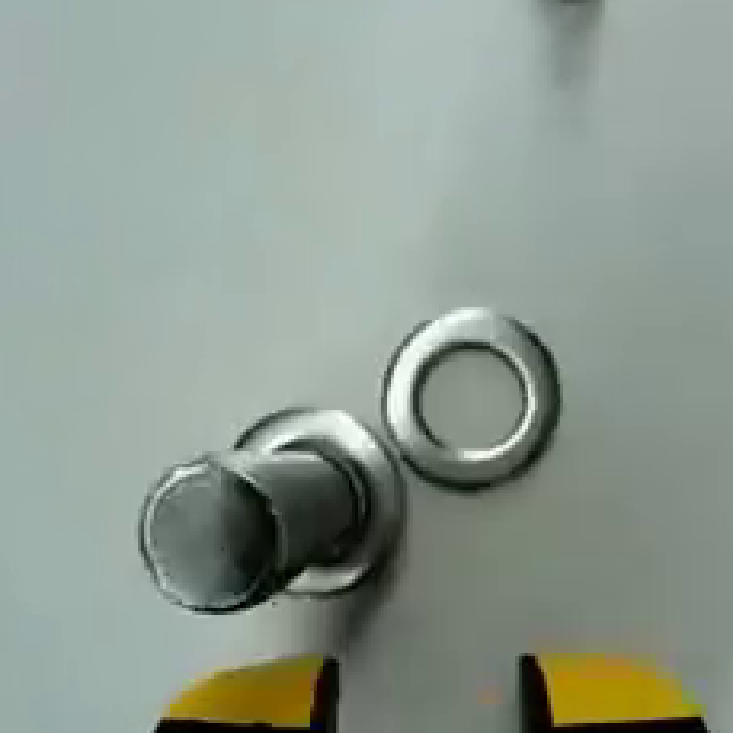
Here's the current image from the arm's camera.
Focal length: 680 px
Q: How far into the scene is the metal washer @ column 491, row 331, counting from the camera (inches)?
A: approx. 5.8 in
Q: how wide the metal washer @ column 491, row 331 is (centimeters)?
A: approx. 3.8 cm
